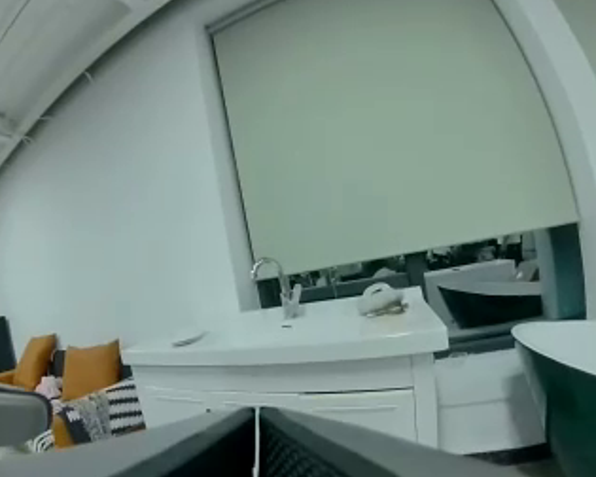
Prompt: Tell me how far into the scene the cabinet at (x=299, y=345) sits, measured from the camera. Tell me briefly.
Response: From the lens, the cabinet at (x=299, y=345) is about 2.2 feet away.

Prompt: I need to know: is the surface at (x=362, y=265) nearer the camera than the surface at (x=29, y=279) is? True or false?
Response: True.

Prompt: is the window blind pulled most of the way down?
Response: yes, it covers most of the window.

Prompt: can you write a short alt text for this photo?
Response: a tilted wide-angle view of a white counter with a faucet in front of a large window with a pale blind, with orange cushions off to the left.

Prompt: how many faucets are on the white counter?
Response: there is one faucet on the counter.

